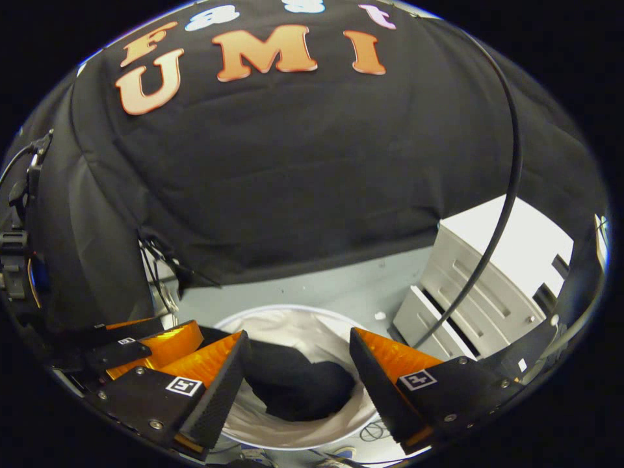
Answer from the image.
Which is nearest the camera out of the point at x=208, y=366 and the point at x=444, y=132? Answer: The point at x=208, y=366
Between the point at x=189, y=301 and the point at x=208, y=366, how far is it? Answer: 1167 millimeters
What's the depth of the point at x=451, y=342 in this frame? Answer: 413 millimeters
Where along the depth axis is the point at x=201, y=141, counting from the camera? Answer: 658 millimeters
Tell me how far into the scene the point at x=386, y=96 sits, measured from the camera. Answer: 698 millimeters
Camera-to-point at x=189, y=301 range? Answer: 991 millimeters
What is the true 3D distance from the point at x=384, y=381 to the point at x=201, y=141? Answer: 892 millimeters
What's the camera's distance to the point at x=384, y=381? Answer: 71 millimeters
